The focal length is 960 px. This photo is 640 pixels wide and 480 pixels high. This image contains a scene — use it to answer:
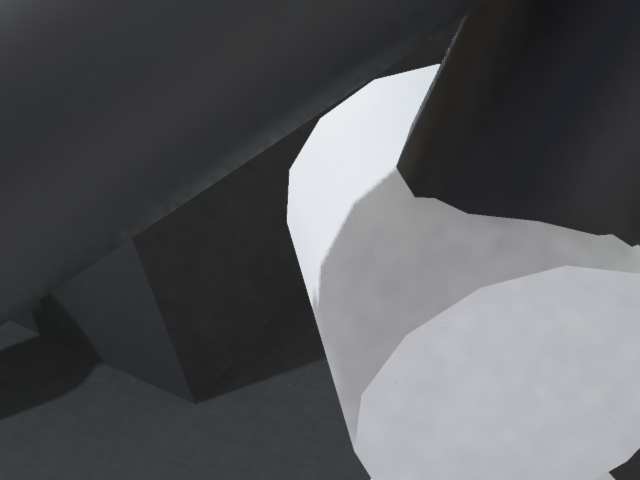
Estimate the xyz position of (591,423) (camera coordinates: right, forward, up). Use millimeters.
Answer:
(80, 281, -54)

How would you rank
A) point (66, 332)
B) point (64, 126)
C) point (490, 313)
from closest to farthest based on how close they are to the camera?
point (64, 126)
point (490, 313)
point (66, 332)

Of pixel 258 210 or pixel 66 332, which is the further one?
pixel 66 332

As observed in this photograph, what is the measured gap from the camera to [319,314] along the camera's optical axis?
0.302 meters

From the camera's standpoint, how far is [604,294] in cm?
24.9

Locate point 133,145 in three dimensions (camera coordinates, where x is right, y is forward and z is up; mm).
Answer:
(-34, 176, 17)

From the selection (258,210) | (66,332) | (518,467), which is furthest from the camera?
(66,332)

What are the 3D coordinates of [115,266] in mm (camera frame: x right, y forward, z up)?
(-105, 495, -14)

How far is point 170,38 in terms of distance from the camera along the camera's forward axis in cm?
16.8

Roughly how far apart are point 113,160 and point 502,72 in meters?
0.114

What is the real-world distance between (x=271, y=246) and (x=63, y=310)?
12.9 centimetres

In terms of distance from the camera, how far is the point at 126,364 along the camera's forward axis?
0.565 metres

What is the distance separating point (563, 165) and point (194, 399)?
13.55 inches

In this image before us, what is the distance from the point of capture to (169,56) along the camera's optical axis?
0.169 m

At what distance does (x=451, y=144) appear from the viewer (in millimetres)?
262

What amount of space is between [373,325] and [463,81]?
0.070m

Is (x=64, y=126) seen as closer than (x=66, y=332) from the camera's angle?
Yes

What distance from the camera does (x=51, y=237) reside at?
18.3 cm

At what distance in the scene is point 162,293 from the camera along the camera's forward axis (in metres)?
0.496

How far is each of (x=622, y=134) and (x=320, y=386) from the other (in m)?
0.328

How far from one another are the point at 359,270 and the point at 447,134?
0.046m

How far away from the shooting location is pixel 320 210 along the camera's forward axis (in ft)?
1.005

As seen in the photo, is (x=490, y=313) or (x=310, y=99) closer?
(x=310, y=99)
